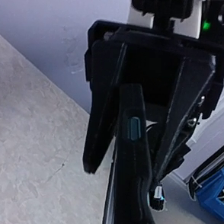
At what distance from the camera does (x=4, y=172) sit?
1.087 feet

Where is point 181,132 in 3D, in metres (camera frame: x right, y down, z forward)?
(0.041, 0.012, 0.155)

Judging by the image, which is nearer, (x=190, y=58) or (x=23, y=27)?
(x=190, y=58)

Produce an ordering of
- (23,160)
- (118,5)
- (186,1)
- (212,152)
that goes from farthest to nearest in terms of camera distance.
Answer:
(212,152) → (118,5) → (23,160) → (186,1)

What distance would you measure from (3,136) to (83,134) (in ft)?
0.70

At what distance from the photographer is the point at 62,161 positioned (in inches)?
17.57

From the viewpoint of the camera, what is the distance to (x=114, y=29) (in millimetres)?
183

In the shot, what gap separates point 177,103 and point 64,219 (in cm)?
27.3

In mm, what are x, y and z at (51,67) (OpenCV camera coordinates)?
(-164, -121, 712)

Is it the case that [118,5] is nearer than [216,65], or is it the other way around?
[216,65]

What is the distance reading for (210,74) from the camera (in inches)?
5.91

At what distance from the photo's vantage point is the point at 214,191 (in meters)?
0.73

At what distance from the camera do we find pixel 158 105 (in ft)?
0.58

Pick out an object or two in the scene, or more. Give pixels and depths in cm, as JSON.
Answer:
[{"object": "teal side button", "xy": [133, 128], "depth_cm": 11.0}]

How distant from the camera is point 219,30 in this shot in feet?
0.80

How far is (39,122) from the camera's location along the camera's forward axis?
478mm

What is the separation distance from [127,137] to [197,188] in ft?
2.48

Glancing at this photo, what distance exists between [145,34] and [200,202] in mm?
697
